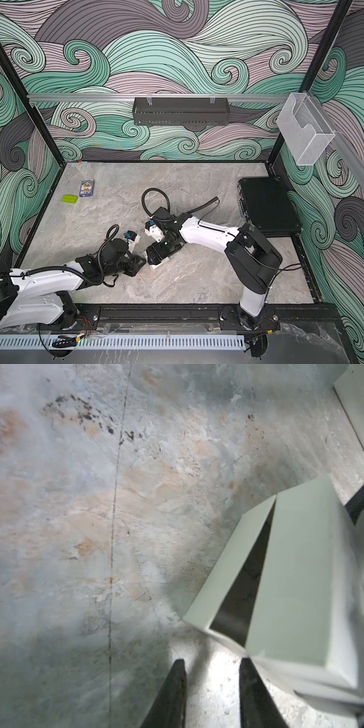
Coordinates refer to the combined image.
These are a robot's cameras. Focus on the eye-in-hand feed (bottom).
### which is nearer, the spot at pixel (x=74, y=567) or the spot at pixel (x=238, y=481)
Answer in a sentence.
Comparing the spot at pixel (x=74, y=567) with the spot at pixel (x=238, y=481), the nearer to the camera is the spot at pixel (x=74, y=567).

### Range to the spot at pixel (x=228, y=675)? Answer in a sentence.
Looking through the camera, the spot at pixel (x=228, y=675) is about 4.4 inches away.

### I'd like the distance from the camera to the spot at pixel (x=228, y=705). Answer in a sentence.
The spot at pixel (x=228, y=705) sits 4.2 inches from the camera.

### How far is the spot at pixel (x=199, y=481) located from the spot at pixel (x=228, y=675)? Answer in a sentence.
The distance of the spot at pixel (x=199, y=481) from the spot at pixel (x=228, y=675) is about 4.2 inches.

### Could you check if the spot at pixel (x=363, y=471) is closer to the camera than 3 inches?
no

